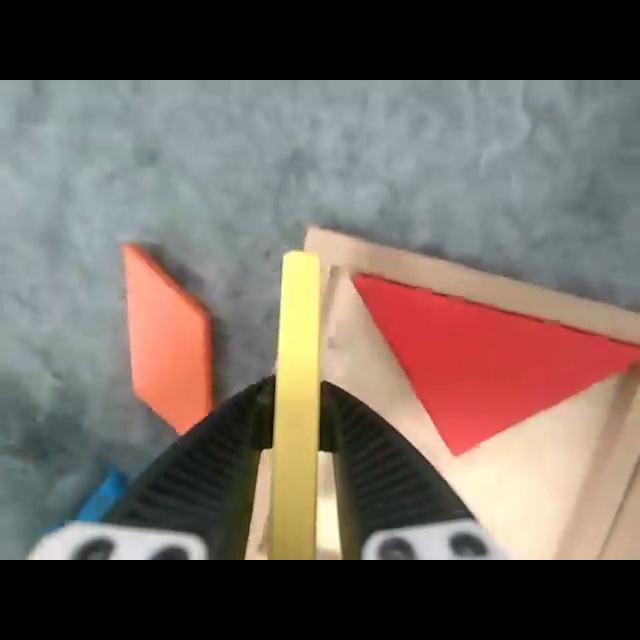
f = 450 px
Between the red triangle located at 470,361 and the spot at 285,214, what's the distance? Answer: Going straight from the red triangle located at 470,361 to the spot at 285,214 covers 3.0 in.
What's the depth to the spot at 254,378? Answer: Seen from the camera, the spot at 254,378 lies at a depth of 6.2 in.
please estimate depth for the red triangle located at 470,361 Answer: The red triangle located at 470,361 lies at roughly 5.6 in from the camera.
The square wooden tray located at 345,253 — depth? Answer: The depth at the square wooden tray located at 345,253 is 5.5 in.
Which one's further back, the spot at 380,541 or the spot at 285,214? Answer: Between the spot at 380,541 and the spot at 285,214, the object deeper in the scene is the spot at 285,214.
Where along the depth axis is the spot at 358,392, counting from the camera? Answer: From the viewpoint of this photo, the spot at 358,392 is 5.9 in away.
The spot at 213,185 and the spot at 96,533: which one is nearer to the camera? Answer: Between the spot at 213,185 and the spot at 96,533, the one more in the foreground is the spot at 96,533.
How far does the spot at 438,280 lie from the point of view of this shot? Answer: In this image, the depth of the spot at 438,280 is roughly 5.5 in.
